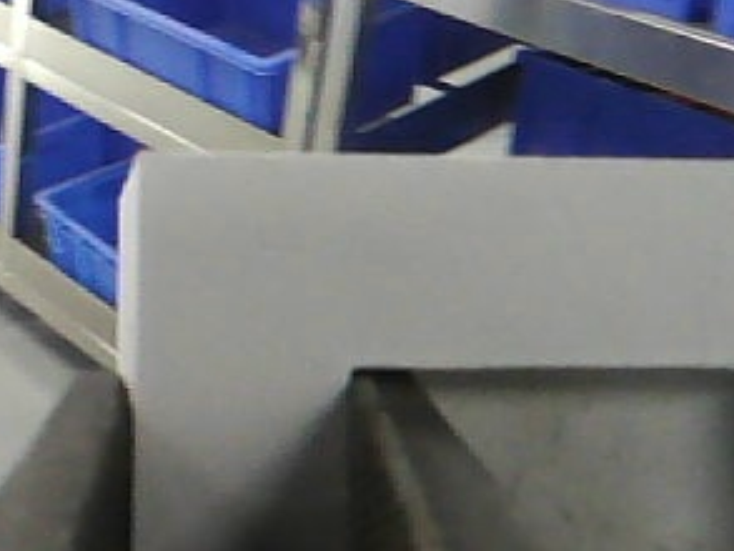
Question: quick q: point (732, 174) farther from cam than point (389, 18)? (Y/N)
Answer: N.

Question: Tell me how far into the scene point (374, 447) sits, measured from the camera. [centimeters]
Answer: Approximately 11.8 cm.

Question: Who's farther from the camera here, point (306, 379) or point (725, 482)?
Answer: Point (725, 482).

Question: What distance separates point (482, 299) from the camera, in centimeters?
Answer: Approximately 21.8 cm.

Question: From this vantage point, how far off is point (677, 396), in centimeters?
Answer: Approximately 22.7 cm.

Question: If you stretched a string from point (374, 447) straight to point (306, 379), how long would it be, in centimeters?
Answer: Approximately 1.5 cm.

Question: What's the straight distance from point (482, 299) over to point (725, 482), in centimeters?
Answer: Approximately 5.0 cm.

